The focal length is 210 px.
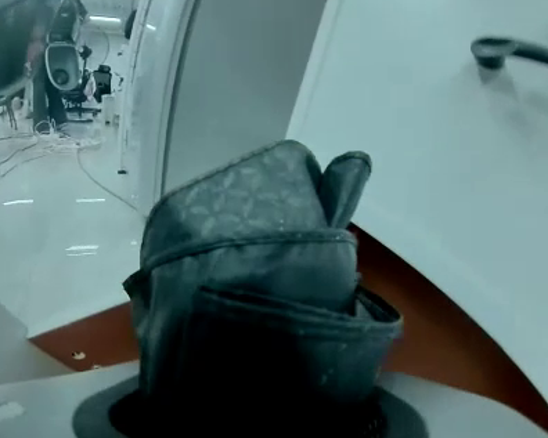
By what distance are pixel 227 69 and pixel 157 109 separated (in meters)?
0.18

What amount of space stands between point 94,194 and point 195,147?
492mm

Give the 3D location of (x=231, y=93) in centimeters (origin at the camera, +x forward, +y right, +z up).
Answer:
(46.0, -9.2, 29.8)

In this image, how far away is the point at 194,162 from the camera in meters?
0.48

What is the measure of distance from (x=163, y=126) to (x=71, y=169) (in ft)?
2.66

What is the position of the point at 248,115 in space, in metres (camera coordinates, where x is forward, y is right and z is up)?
(0.515, -0.060, 0.265)

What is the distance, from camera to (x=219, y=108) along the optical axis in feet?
1.51

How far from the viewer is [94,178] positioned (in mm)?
709

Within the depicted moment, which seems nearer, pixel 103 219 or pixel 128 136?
pixel 103 219

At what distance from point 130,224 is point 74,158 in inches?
33.70

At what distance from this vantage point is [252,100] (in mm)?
501

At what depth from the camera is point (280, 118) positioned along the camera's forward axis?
57.7cm

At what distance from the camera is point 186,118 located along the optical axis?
1.389ft

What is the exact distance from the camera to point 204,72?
398mm

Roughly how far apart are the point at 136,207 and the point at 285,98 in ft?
1.84

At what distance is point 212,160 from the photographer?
513 mm

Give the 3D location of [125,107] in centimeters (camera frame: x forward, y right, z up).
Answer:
(70.8, -59.2, 49.0)

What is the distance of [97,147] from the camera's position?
1.11m

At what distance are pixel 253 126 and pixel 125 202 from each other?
19.19 inches
